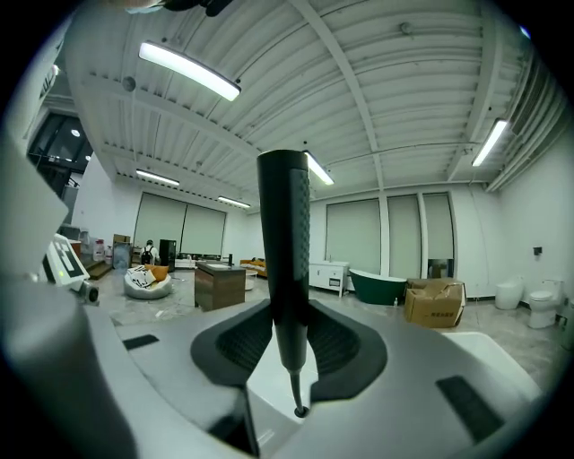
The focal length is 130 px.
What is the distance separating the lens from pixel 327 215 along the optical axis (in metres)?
4.19

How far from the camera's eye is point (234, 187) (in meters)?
4.04

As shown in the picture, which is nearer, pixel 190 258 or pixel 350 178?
pixel 350 178

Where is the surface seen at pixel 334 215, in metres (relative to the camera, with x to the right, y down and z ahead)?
(1.418, -0.507, 4.039)

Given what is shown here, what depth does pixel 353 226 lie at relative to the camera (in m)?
3.62

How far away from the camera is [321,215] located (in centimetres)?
427.7

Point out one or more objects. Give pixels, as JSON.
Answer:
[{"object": "black handle", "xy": [283, 241]}]

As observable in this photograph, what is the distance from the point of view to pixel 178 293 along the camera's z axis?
211.0 centimetres

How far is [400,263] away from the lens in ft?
8.83

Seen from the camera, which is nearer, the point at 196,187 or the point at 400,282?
the point at 400,282

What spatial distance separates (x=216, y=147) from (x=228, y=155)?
0.31 meters

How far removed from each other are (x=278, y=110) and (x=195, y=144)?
71.59 inches

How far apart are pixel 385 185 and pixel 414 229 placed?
4.342ft

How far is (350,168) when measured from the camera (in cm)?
274.5

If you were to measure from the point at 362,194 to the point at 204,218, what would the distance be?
18.957 feet

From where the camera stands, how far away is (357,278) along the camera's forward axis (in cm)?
268.5

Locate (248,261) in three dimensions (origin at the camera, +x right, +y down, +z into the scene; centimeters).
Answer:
(-160.1, 117.0, 519.7)

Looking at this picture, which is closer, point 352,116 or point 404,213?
point 352,116
